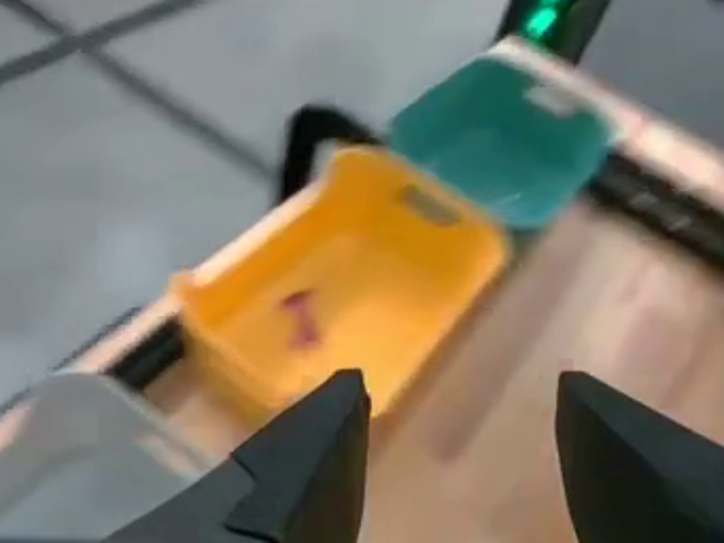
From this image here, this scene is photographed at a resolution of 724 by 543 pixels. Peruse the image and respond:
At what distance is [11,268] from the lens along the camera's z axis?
1.460 metres

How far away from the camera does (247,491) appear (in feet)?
0.218

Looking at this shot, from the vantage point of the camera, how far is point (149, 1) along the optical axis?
2186 mm

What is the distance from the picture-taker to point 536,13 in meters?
2.053

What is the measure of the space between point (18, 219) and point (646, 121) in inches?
52.28

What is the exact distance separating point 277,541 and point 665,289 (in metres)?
0.595

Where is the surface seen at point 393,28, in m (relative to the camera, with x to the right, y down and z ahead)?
(0.112, -0.831, 2.369)

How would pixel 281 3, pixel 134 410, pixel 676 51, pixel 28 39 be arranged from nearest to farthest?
1. pixel 134 410
2. pixel 676 51
3. pixel 28 39
4. pixel 281 3

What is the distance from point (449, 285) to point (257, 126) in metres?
1.484

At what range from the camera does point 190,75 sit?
6.512 feet

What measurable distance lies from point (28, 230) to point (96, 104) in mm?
454

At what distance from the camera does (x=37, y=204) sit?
157.9cm

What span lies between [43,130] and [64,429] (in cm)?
155.7

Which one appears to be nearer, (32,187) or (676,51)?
(676,51)

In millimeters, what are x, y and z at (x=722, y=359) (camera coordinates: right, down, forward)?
(298, 73, 545)

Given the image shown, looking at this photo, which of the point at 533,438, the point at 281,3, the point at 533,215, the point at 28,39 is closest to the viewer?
the point at 533,438

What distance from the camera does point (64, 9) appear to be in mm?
2065

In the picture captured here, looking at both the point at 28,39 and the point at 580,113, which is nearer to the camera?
the point at 580,113

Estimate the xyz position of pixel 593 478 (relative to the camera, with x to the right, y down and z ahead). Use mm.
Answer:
(30, 27, 86)

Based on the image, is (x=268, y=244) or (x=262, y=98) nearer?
(x=268, y=244)

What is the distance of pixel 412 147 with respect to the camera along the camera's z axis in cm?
58.1

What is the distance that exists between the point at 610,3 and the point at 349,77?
86.3 cm

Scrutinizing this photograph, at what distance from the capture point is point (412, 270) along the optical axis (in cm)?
52.8
